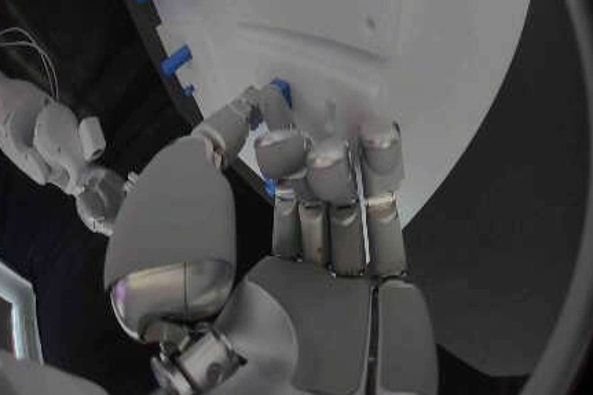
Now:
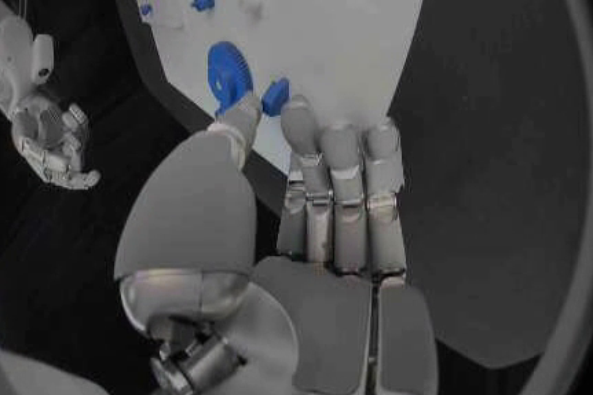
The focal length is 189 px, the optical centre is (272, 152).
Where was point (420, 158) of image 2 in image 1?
[417, 256]
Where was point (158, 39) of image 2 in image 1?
[200, 100]
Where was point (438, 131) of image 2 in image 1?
[429, 249]
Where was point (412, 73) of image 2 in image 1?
[415, 222]
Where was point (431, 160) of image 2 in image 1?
[424, 258]
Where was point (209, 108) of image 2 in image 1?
[256, 167]
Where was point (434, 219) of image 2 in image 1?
[427, 283]
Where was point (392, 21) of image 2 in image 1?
[405, 201]
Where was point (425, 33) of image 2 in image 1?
[427, 209]
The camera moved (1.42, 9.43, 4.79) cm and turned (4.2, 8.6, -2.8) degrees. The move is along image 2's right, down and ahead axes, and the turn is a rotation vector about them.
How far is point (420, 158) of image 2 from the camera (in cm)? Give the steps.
Match in image 1: (417, 256)
Lens distortion: too large to triangulate
Depth: about 10.5 cm
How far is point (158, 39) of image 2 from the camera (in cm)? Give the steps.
Match in image 1: (200, 100)
Lens distortion: too large to triangulate
Depth: about 26.8 cm
